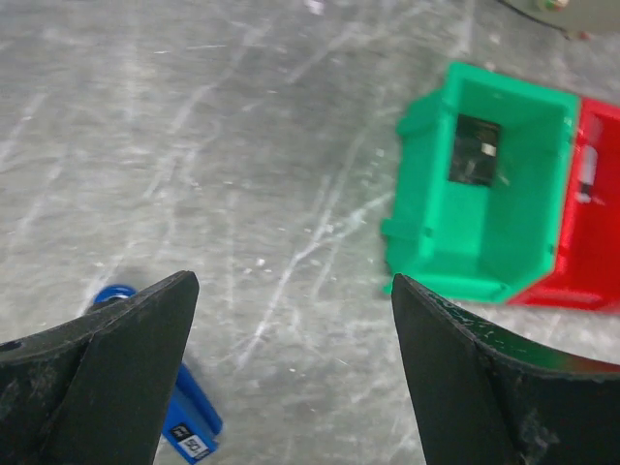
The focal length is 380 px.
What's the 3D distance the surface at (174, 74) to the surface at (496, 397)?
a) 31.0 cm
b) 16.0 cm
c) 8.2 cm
a)
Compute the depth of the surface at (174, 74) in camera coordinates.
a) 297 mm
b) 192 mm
a)
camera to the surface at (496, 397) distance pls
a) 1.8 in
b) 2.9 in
b)
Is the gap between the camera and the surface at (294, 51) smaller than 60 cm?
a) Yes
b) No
a)
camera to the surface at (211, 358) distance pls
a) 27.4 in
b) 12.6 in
b)
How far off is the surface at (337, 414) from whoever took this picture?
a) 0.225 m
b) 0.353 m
b)
